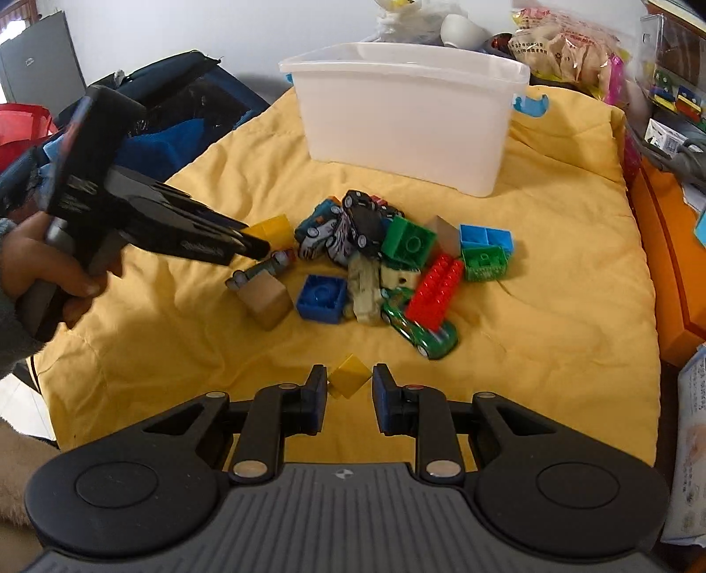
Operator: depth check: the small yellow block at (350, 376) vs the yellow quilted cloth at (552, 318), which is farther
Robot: the yellow quilted cloth
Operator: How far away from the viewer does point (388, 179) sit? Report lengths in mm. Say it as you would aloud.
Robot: three hundred fifty-nine millimetres
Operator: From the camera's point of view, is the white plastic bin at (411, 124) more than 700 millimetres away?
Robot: no
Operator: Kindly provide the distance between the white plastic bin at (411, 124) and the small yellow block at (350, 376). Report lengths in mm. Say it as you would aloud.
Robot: two hundred seventy-eight millimetres
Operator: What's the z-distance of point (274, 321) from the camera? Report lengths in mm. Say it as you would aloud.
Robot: two hundred forty-seven millimetres
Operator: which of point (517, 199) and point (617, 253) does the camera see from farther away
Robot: point (517, 199)
